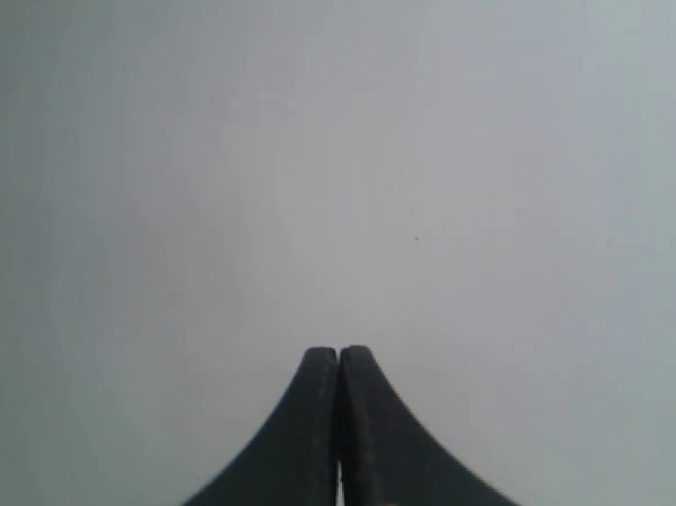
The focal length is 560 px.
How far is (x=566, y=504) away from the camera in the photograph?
0.66 m

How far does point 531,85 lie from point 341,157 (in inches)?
9.25

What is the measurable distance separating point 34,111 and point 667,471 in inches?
34.92

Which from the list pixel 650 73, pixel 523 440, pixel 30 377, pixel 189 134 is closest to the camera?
pixel 650 73

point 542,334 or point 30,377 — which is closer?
point 542,334

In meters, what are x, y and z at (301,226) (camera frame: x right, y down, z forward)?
(-0.047, -0.034, 0.717)

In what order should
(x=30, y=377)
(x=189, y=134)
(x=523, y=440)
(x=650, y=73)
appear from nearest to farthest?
(x=650, y=73), (x=523, y=440), (x=189, y=134), (x=30, y=377)

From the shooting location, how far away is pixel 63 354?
809 millimetres

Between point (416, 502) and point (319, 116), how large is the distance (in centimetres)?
66.2

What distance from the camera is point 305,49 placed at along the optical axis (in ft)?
2.26

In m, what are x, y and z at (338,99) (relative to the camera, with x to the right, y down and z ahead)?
(0.000, -0.191, 0.690)

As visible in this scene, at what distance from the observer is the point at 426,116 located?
0.67 m

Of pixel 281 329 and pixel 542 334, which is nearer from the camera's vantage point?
pixel 542 334

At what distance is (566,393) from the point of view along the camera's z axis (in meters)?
0.65

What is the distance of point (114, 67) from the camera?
72.3cm

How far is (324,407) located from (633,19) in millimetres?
676

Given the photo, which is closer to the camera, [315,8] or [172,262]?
[315,8]

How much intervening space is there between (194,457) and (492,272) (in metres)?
0.48

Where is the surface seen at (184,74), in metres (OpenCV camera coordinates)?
(-0.197, -0.230, 0.713)

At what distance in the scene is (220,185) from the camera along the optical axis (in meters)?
0.73

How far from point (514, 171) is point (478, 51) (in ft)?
0.48

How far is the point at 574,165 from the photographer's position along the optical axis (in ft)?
2.09

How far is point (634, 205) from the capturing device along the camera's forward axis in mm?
622
